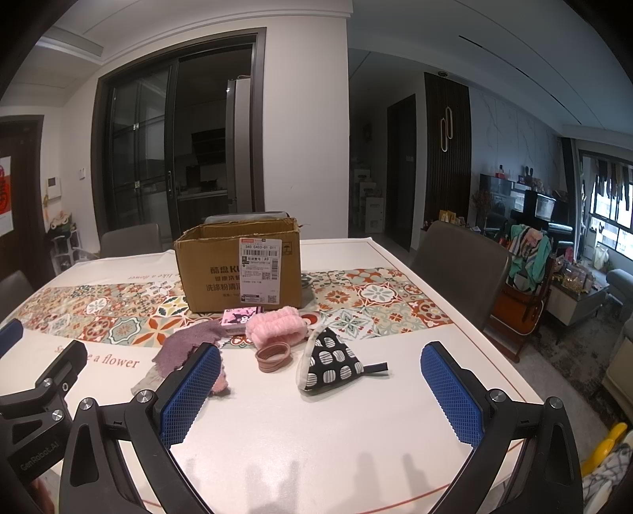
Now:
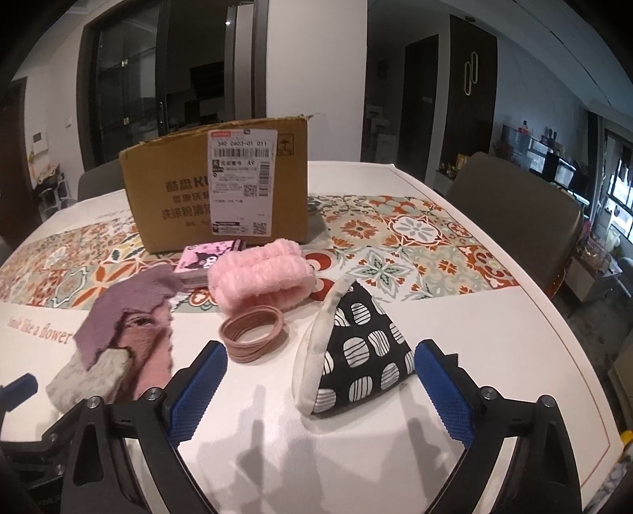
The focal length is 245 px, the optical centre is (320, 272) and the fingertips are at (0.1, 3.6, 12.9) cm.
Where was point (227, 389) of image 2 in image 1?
[260, 384]
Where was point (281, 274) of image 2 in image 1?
[288, 325]
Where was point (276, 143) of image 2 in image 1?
[281, 247]
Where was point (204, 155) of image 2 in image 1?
[237, 253]
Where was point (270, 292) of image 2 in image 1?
[282, 335]
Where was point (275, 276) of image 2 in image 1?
[285, 327]
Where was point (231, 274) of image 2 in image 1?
[261, 326]
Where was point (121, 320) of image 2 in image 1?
[191, 350]
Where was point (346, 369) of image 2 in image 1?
[321, 364]
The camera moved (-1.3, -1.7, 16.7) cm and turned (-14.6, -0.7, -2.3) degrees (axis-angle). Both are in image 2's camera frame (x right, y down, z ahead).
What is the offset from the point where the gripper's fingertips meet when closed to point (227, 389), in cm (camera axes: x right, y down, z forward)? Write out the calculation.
Match in image 1: (260, 384)
Lens distortion: noticeable, but triangulation still works here
Corrected for the turn = (260, 384) rotated by (14.6, 0.7, 2.3) degrees = (265, 313)
Shift in y = 313 − 389 = -76 px
Pixels from centre = 313 − 272 = 41 px
Depth = (focal length × move down − pixels from centre × move ahead) ÷ shift = (245 × (-1.7) − 41 × 16.7) ÷ (-76) = (-416.5 − 684.7) ÷ (-76) = -1101.2 ÷ (-76) = 14.5 cm
Right of the camera ≈ -6.3 cm
Down from the camera ≈ 8.0 cm
From the fingertips = (right, down, depth) − fingertips = (-6.3, 8.0, 14.5) − (0.1, 3.6, 12.9) = (-6.4, 4.4, 1.6) cm
Between the fingers? no
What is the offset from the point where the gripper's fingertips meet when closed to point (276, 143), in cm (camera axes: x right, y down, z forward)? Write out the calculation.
Match in image 1: (281, 247)
Lens distortion: too large to triangulate
Depth ≈ 21.8 cm
Right of the camera ≈ -4.3 cm
Down from the camera ≈ -13.0 cm
From the fingertips = (right, down, depth) − fingertips = (-4.3, -13.0, 21.8) − (0.1, 3.6, 12.9) = (-4.4, -16.6, 8.9) cm
Between the fingers? no
